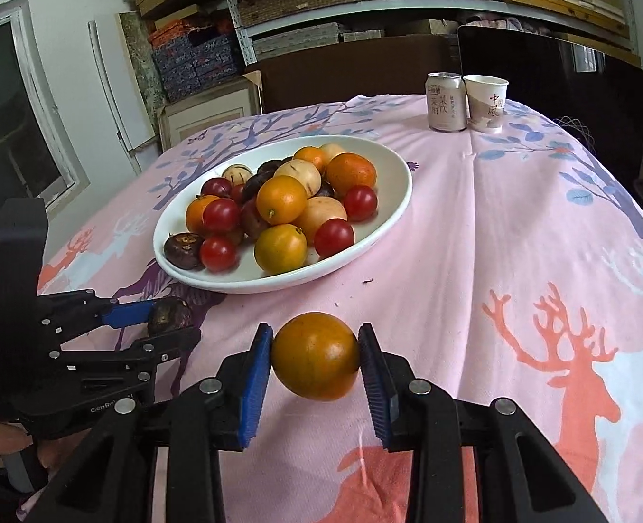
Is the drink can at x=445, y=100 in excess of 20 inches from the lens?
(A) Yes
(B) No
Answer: (B) No
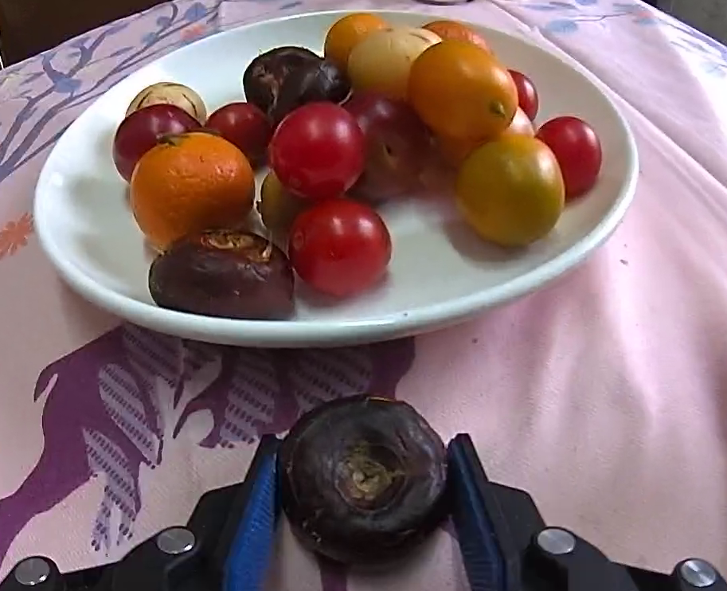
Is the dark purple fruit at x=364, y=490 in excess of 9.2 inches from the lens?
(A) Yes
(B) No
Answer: (B) No
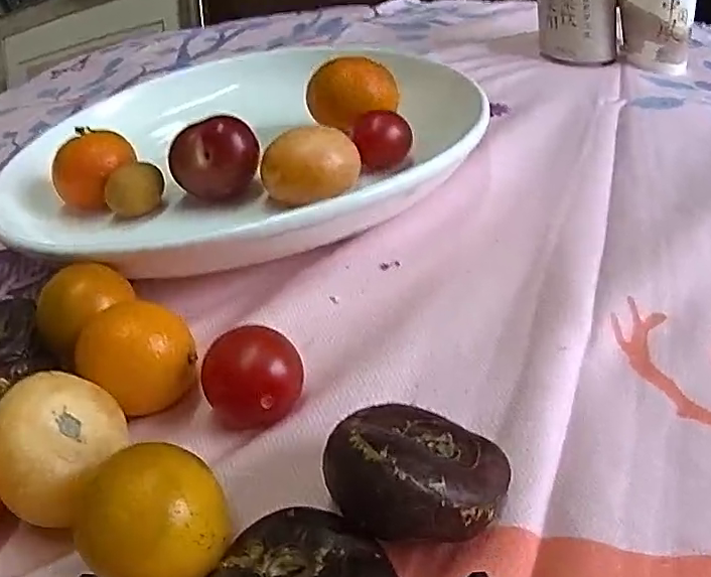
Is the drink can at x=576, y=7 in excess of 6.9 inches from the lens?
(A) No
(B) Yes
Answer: (B) Yes
